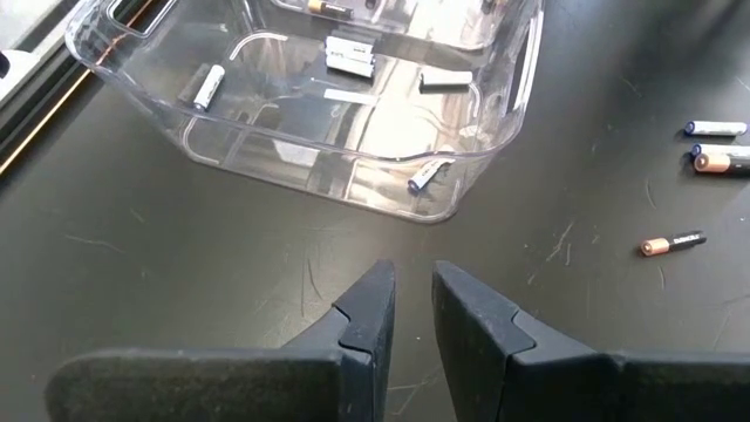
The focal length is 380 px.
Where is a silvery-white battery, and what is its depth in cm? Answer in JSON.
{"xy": [204, 95], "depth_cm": 30.5}
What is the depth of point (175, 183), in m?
0.29
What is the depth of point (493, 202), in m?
0.28
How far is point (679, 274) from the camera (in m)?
0.26
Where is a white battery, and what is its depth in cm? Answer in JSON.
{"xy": [340, 63], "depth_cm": 32.2}
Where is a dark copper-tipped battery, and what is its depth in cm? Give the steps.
Pixel: (670, 244)
Opposite edges: (641, 249), (705, 236)
Size in the image = sqrt((705 - 641)^2 + (249 - 236)^2) = 65 px
Real size: about 4.6 cm
Depth = focal length * real size / size in the image = 380 * 4.6 / 65 = 26.9 cm
